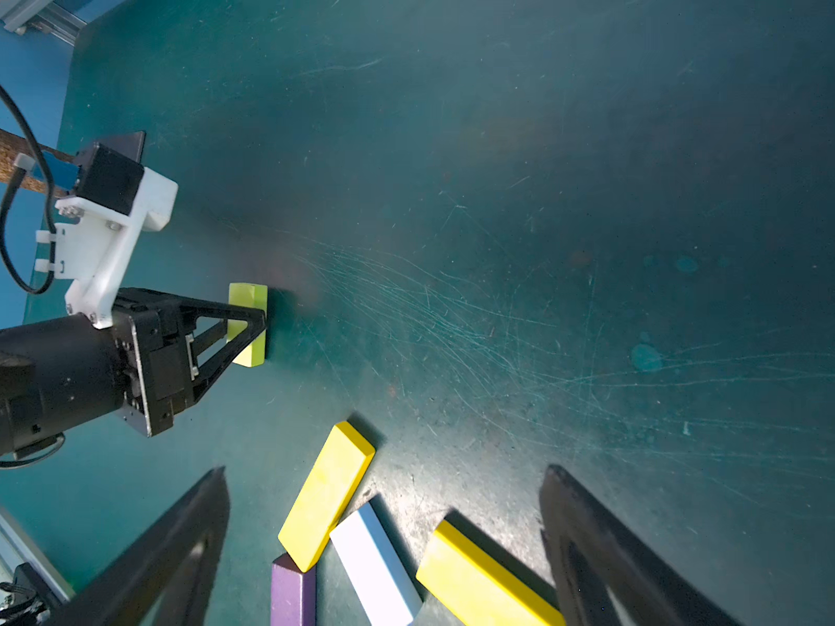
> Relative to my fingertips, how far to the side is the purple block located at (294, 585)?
Left: 2.2 in.
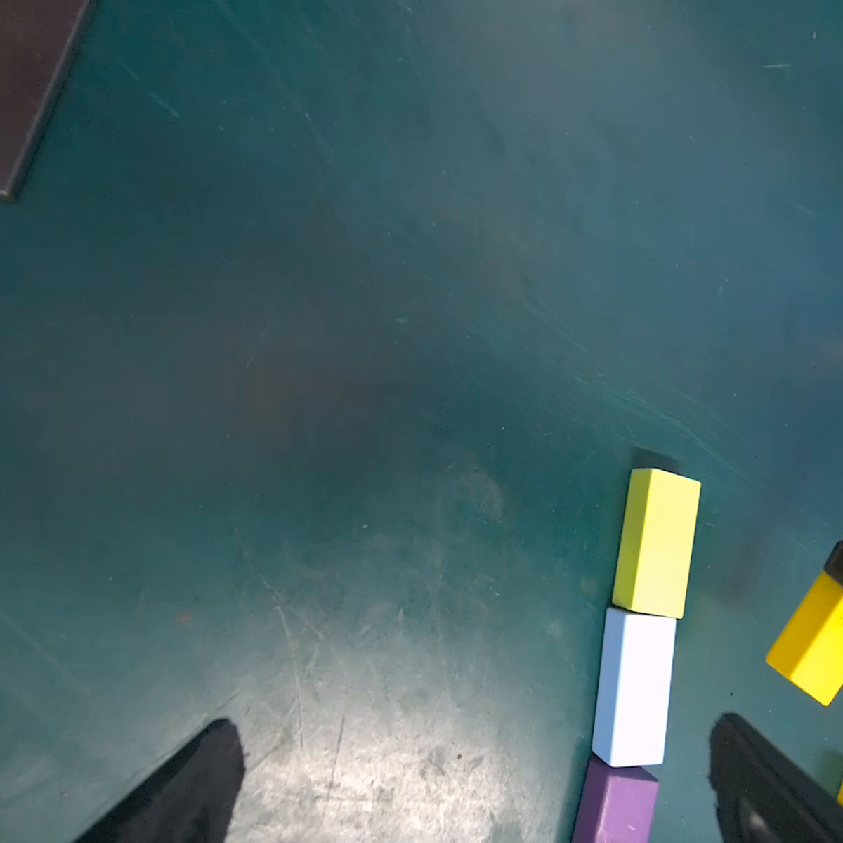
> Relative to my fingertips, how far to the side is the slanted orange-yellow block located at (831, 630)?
Right: 5.5 in.
